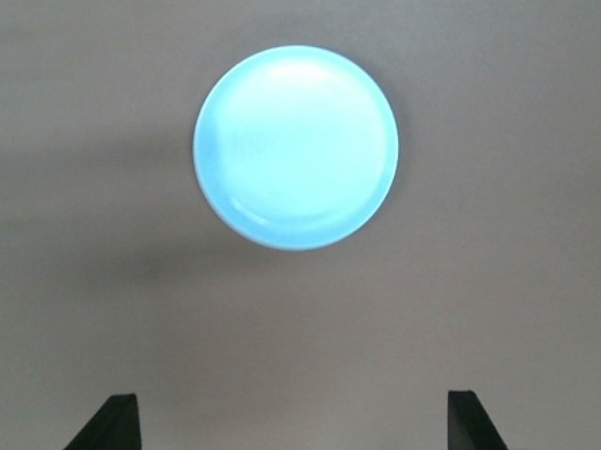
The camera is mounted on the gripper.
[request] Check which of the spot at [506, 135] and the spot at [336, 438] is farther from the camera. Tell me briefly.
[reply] The spot at [336, 438] is farther.
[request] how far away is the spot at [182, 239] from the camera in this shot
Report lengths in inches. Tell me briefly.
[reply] It's 20.3 inches away.
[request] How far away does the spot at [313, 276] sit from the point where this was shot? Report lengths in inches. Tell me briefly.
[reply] Maybe 20.8 inches.
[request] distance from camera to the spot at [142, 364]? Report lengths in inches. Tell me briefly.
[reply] The depth is 21.8 inches.
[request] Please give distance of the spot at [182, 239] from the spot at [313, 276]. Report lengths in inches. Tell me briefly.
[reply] Roughly 5.3 inches.
